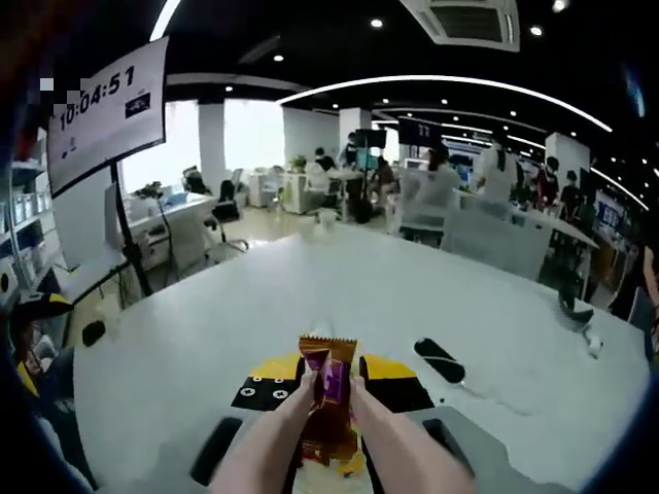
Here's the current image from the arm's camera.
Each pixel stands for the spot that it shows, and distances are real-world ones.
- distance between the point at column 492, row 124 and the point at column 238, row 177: 20.0 ft
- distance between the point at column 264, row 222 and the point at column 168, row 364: 11.3 ft
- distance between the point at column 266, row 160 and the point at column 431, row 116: 15.7 ft
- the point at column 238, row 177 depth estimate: 7.1 ft
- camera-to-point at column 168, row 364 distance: 1.0 ft
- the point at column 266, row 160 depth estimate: 16.0 ft
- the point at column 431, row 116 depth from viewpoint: 16.1 ft
